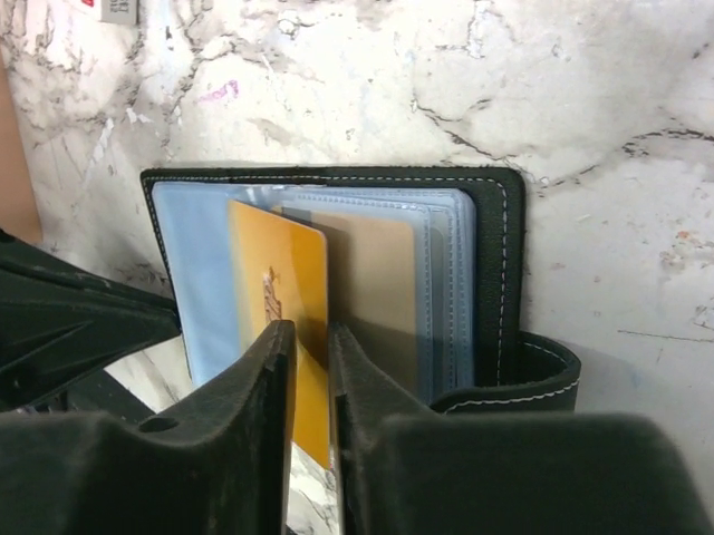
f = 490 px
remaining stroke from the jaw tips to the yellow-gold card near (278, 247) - 0.024 m
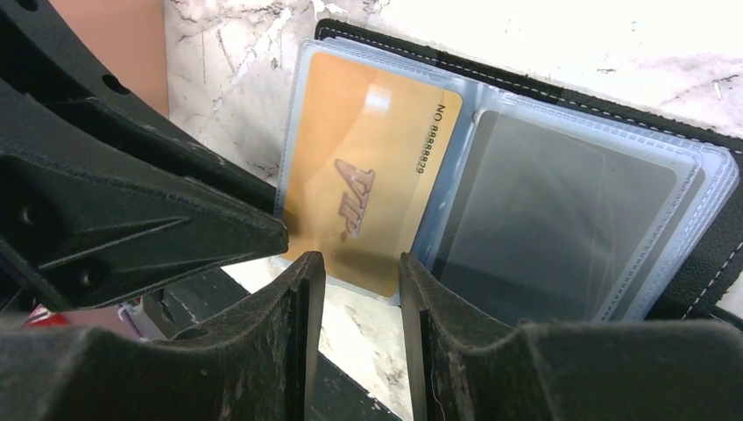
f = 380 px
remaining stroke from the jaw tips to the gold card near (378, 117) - 0.027 m
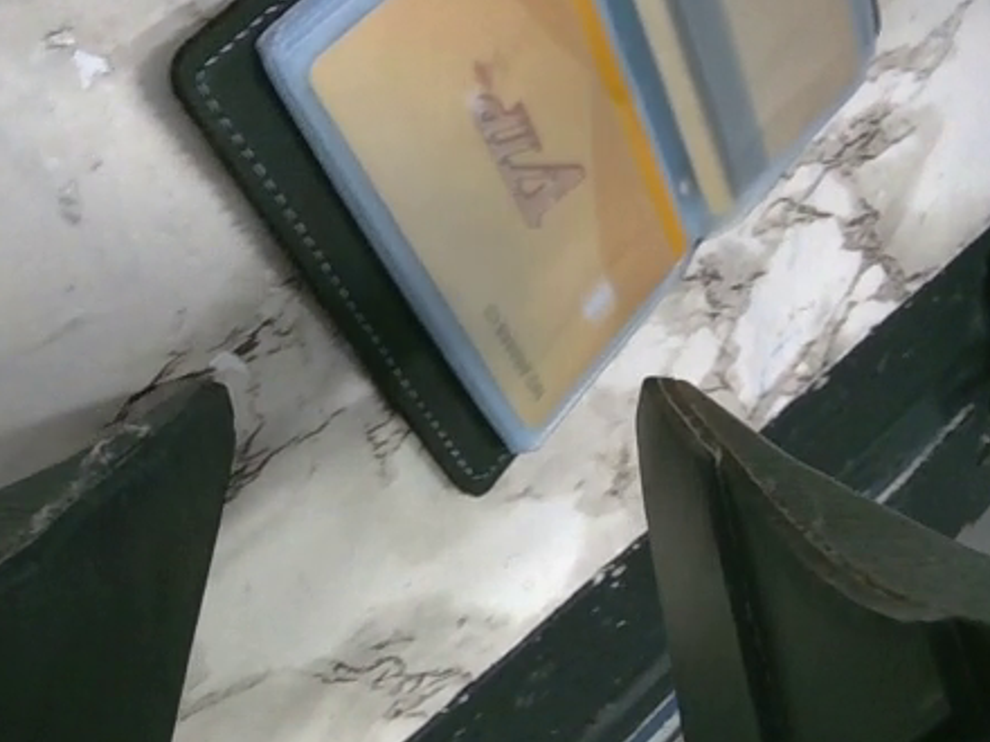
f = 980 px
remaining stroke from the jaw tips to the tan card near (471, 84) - 0.044 m
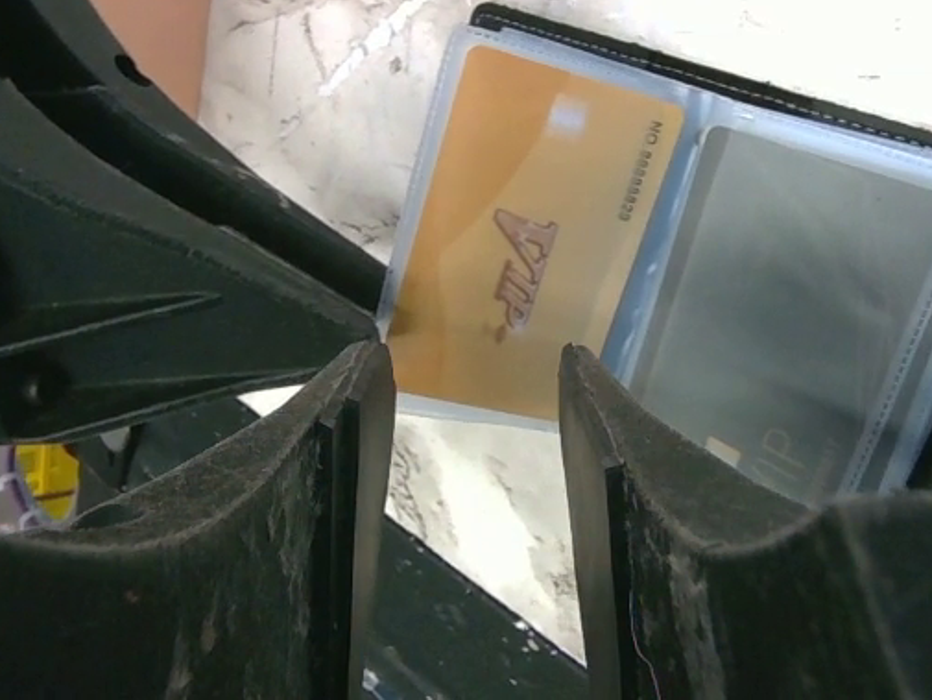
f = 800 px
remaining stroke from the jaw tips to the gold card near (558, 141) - 0.054 m
